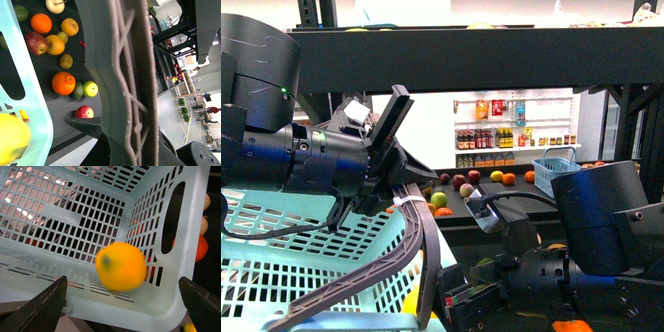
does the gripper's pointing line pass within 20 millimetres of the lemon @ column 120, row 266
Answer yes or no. no
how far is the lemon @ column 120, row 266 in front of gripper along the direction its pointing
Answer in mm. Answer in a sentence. That'd be 80 millimetres.
